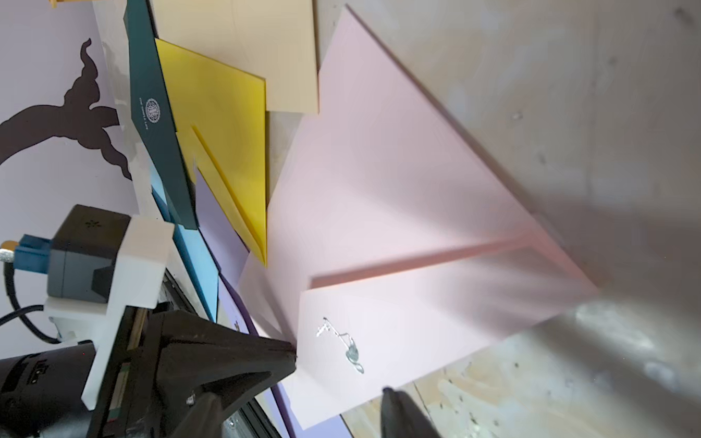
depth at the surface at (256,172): 20.1 centimeters
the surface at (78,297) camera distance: 13.9 centimeters
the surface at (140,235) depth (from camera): 14.8 centimeters
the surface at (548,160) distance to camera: 9.2 centimeters
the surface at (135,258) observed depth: 13.9 centimeters
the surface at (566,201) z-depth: 9.2 centimeters
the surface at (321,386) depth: 21.2 centimeters
